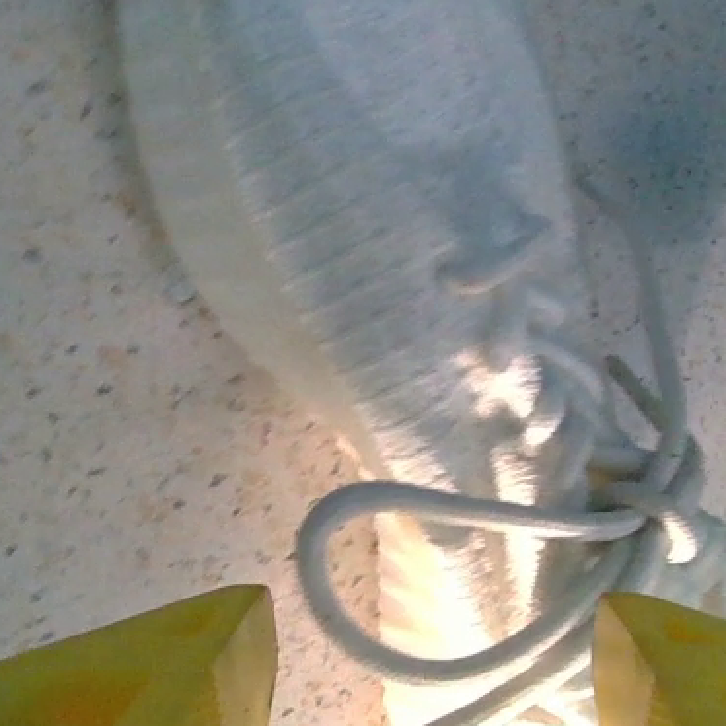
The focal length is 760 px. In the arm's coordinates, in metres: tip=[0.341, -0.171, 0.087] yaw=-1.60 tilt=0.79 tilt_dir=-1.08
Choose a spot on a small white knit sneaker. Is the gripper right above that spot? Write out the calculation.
Small white knit sneaker: at (364, 218)
Where the gripper would land: (184, 494)
Error right in the picture ≈ 0.015 m
Error up in the picture ≈ 0.052 m
Picture right, in the arm's axes = (cos(yaw), sin(yaw)) = (cos(-1.60), sin(-1.60)) = (-0.029, -1.000)
Picture up, in the arm's axes = (-sin(yaw), cos(yaw)) = (1.000, -0.029)
Move = error right × picture right + error up × picture up = 0.015 × (-0.029, -1.000) + 0.052 × (1.000, -0.029) = (0.052, -0.017) m
Goal = tip + move = (0.341, -0.171) + (0.052, -0.017) = (0.393, -0.188) m
Distance to move = √(0.052² + (-0.017)²) = 0.055 m
Lined up (within 0.02 m)? 0.055 ≥ 0.02, so no
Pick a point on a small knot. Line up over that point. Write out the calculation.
Small knot: at (666, 514)
Where the gripper would land: (184, 494)
Error right in the picture ≈ 0.060 m
Error up in the picture ≈ 0.001 m
Picture right, in the arm's axes = (cos(yaw), sin(yaw)) = (cos(-1.60), sin(-1.60)) = (-0.029, -1.000)
Picture up, in the arm's axes = (-sin(yaw), cos(yaw)) = (1.000, -0.029)
Move = error right × picture right + error up × picture up = 0.060 × (-0.029, -1.000) + 0.001 × (1.000, -0.029) = (-0.001, -0.060) m
Goal = tip + move = (0.341, -0.171) + (-0.001, -0.060) = (0.340, -0.231) m
Distance to move = √((-0.001)² + (-0.060)²) = 0.060 m
Lined up to begin with (within 0.02 m)? 0.060 ≥ 0.02, so no
